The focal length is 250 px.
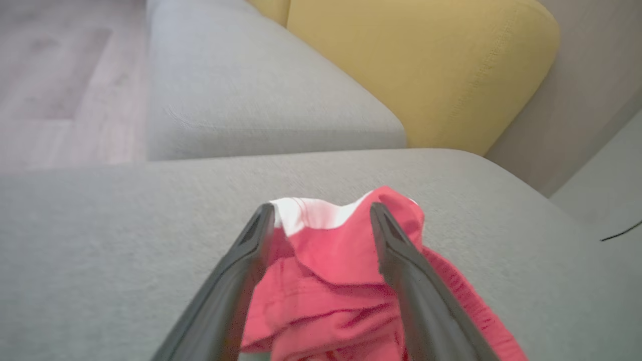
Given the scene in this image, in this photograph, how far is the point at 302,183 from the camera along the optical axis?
10.76 inches

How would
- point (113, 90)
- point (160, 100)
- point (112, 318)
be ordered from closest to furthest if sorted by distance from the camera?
point (112, 318) < point (160, 100) < point (113, 90)

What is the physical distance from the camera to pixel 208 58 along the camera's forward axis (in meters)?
0.543

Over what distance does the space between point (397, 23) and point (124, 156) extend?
2.933 feet

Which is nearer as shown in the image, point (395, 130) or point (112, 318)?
point (112, 318)

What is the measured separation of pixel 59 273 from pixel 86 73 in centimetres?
137.2

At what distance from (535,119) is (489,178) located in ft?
1.246

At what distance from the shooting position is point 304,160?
319 mm

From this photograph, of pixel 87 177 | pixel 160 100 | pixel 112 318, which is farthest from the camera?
pixel 160 100

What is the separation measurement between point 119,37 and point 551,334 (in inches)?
84.22

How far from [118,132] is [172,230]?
35.06 inches

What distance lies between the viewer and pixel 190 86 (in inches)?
17.25

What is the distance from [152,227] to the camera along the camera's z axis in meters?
0.182

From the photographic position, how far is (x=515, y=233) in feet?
1.080

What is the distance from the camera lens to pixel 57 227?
16.2 centimetres

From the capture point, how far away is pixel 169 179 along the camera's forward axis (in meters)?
0.229

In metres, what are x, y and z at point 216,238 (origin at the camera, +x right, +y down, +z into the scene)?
(-0.080, 0.036, 0.188)

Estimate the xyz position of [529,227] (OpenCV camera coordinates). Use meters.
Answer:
(0.313, 0.055, 0.359)

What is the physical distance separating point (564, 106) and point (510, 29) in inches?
11.56

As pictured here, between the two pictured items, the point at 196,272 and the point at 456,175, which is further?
the point at 456,175

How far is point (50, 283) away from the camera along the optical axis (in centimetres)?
13.4

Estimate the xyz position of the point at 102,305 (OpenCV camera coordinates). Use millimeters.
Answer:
(-125, 65, 134)

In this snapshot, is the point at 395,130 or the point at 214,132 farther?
the point at 395,130
